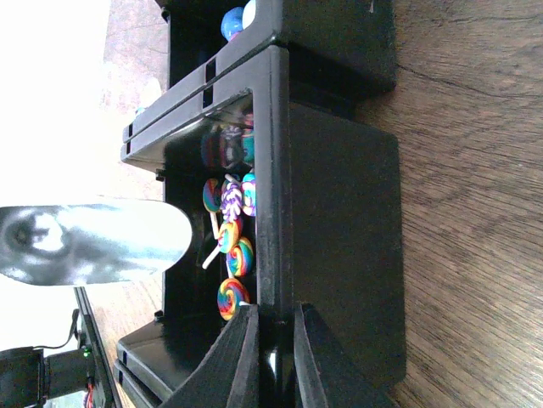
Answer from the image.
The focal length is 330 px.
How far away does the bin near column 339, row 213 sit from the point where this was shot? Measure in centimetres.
11.1 cm
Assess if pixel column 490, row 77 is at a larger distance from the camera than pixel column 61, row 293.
no
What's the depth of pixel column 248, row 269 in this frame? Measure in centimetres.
20.9 cm
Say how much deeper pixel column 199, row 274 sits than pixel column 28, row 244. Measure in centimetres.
5.5 cm
